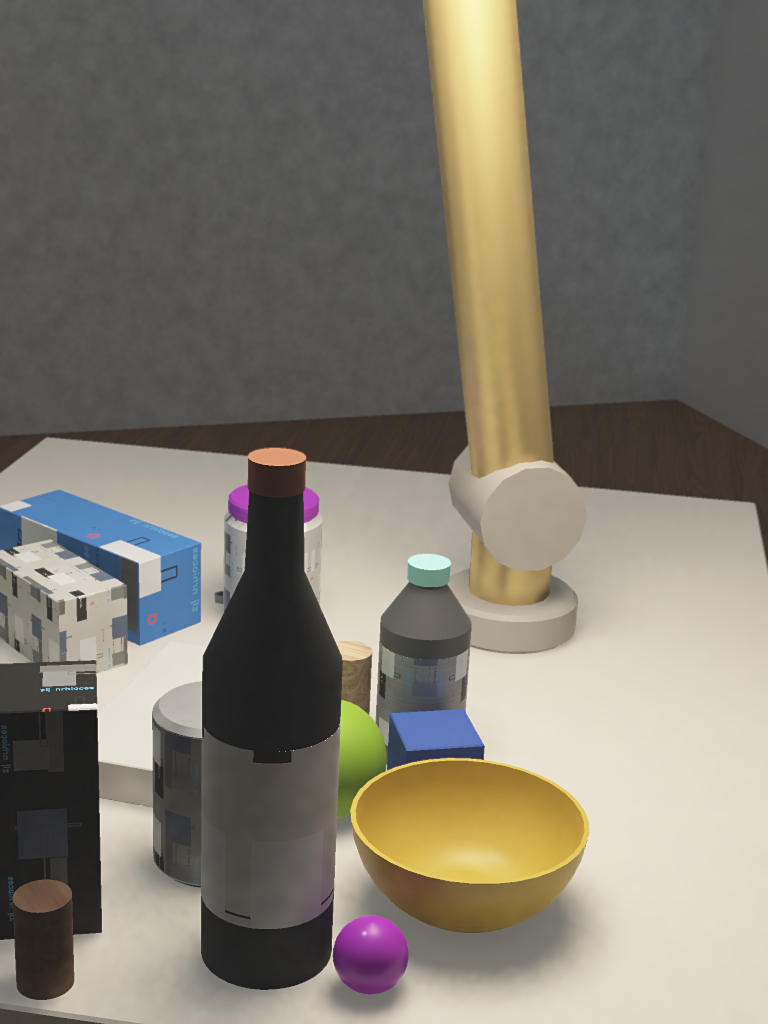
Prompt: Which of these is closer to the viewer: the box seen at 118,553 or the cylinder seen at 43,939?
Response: The cylinder.

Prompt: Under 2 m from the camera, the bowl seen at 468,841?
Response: Yes.

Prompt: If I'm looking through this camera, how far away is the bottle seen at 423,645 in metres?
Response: 1.07 m.

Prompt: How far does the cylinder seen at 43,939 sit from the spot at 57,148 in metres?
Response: 3.71 m.

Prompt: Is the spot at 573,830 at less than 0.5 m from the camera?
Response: No.

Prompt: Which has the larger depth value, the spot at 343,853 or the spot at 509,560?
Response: The spot at 509,560.

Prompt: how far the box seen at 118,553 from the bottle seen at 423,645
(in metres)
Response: 0.33 m.

